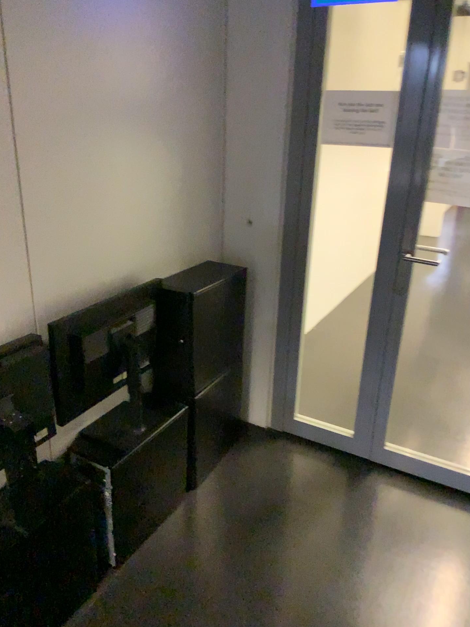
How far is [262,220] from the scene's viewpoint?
2409 mm

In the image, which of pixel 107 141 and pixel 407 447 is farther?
pixel 407 447

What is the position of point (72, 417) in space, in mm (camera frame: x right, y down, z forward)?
(-562, 361, 1821)

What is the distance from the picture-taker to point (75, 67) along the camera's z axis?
60.7 inches

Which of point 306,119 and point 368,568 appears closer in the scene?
point 368,568

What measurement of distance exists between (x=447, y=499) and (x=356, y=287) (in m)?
2.75

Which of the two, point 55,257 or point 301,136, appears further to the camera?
point 301,136

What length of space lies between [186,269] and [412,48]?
1.24 m

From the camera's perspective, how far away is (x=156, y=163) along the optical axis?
1.98m

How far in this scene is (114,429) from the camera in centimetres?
191

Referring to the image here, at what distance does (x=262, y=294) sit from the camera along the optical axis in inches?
99.9

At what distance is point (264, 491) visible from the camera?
2.34 metres

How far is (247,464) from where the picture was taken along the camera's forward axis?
8.25 ft

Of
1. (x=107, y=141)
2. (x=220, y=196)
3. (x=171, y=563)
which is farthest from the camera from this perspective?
(x=220, y=196)

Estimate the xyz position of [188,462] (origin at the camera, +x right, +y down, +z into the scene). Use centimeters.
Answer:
(-20, 62, 221)

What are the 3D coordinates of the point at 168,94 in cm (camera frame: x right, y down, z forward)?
(-25, -82, 197)

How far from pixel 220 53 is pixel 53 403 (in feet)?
5.28

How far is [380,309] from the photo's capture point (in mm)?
2296

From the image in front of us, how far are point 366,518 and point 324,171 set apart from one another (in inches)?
93.0

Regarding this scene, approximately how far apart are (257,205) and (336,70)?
6.33ft

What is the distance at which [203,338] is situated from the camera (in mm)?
2284

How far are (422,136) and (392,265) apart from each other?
0.51 meters

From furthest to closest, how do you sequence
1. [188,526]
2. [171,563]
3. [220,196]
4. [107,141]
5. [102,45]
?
[220,196] > [188,526] > [171,563] > [107,141] > [102,45]
